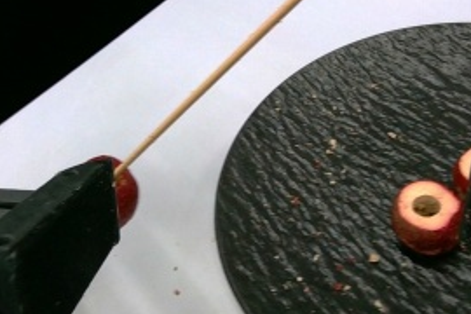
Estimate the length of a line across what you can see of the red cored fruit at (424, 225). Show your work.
Actual size: about 3.1 cm
Opposite edges: (420, 254), (432, 182)
Size in the image = sqrt((432 - 420)^2 + (254 - 182)^2) = 73 px
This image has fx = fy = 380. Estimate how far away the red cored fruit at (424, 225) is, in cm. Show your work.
Distance = focal length * actual size / size in the image = 380 * 3.1 / 73 = 16.1 cm
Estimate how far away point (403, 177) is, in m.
0.19
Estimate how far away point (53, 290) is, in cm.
6.8
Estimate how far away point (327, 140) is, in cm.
22.2
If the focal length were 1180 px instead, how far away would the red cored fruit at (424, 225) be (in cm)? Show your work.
Distance = focal length * actual size / size in the image = 1180 * 3.1 / 73 = 50.1 cm
